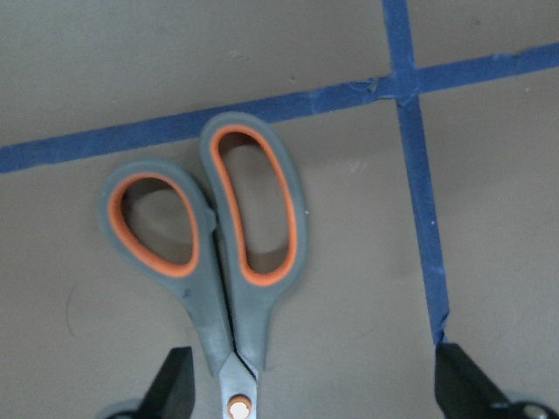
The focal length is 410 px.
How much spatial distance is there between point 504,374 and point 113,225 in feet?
0.616

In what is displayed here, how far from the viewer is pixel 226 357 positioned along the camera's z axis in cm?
17.3

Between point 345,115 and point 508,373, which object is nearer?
point 345,115

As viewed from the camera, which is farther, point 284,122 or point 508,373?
point 508,373

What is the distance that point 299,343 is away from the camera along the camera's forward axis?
0.586ft

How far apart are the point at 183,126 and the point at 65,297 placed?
0.281 ft

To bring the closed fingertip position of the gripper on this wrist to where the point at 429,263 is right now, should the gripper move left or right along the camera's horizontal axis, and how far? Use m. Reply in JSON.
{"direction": "right", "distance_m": 0.053}

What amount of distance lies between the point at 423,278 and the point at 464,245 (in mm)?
23

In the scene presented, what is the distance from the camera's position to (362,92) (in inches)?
6.54

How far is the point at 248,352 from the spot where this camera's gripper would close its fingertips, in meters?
0.028

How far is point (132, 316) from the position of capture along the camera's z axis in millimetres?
170

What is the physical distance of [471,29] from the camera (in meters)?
0.167

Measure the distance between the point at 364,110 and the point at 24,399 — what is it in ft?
0.615

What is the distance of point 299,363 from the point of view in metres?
0.180

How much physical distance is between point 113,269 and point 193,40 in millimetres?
97

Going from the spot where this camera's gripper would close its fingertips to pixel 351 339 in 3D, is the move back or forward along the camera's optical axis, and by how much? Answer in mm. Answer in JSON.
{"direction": "forward", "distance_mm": 20}

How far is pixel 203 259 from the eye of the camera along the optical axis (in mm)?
161

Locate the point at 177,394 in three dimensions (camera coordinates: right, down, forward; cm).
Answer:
(-3.2, 5.7, 12.5)

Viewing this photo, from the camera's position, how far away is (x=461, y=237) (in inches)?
7.03

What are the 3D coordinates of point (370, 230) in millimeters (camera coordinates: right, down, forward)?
(38, 9, 174)

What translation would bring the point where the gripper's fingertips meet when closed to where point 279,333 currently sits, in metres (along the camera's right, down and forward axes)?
(-0.013, -0.004, 0.017)

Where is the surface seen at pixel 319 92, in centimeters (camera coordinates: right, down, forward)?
(1.5, -4.7, 16.5)

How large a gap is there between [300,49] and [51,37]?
95 mm

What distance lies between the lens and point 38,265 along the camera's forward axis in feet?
0.537
